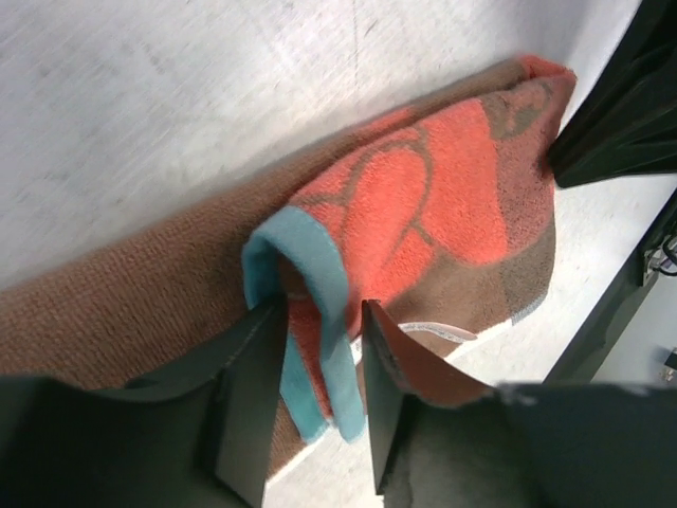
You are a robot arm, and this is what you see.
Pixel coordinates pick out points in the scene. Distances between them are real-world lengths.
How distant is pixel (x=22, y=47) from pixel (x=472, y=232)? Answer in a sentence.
They're about 0.165 meters apart.
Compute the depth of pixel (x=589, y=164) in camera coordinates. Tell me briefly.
Roughly 0.190 meters from the viewpoint.
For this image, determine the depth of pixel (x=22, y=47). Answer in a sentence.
I'd say 0.091 meters.
